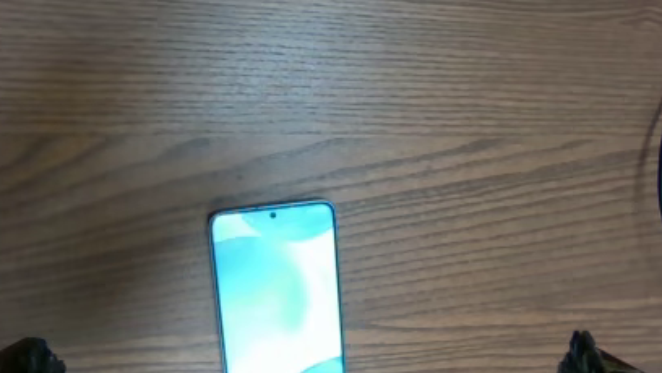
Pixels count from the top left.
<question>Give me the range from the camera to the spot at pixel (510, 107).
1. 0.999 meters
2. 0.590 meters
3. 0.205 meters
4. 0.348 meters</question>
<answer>4.</answer>
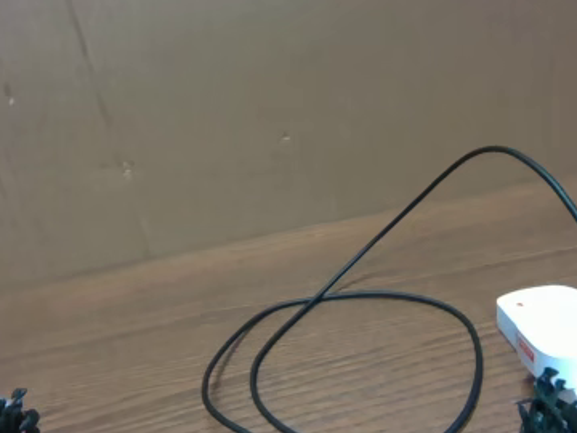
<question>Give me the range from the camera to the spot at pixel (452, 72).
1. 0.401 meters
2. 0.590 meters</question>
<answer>2.</answer>
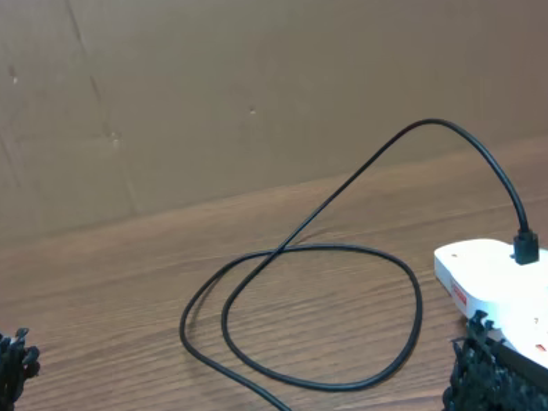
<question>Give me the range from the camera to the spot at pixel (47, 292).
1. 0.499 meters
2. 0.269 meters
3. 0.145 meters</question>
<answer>1.</answer>
